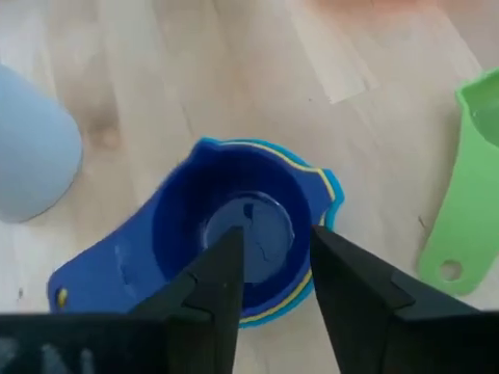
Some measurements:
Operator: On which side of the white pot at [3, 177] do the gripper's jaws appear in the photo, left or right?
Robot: Right
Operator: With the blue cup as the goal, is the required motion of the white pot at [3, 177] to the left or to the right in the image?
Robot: Right
